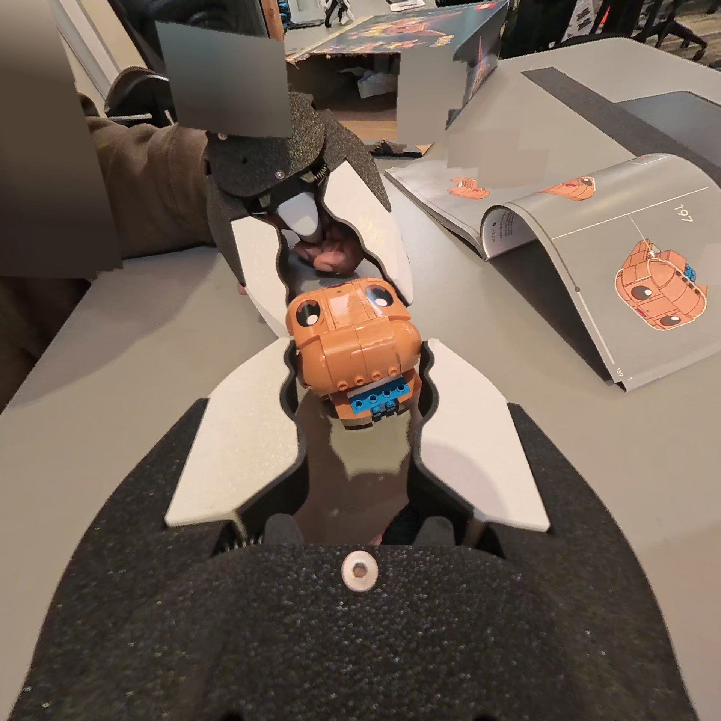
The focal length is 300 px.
**Question:** what depth is the grey table at pixel (136,351) at
**Answer:** 25 cm

**Question:** What's farther from the viewpoint: the open instruction booklet at pixel (585,253) or the spot at pixel (279,350)?
**Answer:** the open instruction booklet at pixel (585,253)

**Question:** How far off is the spot at pixel (86,12) from whoever took this picture?
**Answer:** 210 cm

**Question:** What's the length of the vector from the open instruction booklet at pixel (585,253) to the grey table at pixel (136,351)?
**Answer:** 33 cm

**Question:** If I drew a straight line from the spot at pixel (207,245) to the spot at pixel (279,350), how long would it be?
**Answer:** 28 cm

**Question:** Depth reading at the spot at pixel (713,29)?
**Answer:** 280 cm

